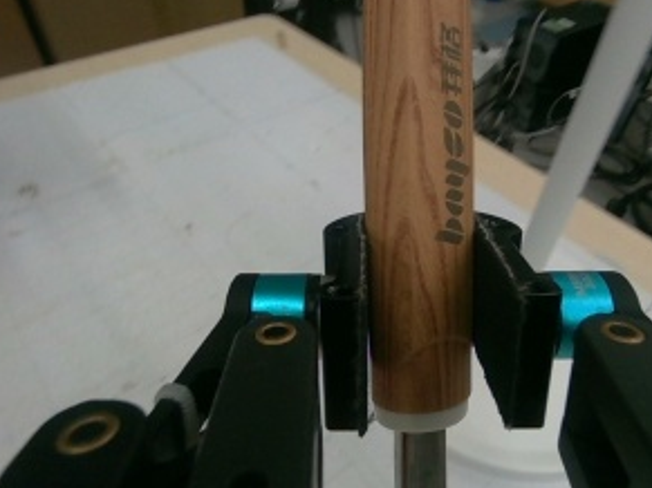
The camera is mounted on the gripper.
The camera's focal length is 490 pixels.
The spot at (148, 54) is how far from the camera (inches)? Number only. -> 26.1
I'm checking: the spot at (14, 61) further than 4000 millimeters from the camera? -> nope
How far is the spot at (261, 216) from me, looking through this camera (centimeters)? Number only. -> 42.6
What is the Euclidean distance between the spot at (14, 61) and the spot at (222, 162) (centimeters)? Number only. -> 159.8
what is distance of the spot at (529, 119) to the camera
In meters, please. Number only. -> 1.586
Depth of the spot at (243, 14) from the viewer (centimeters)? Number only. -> 200.2
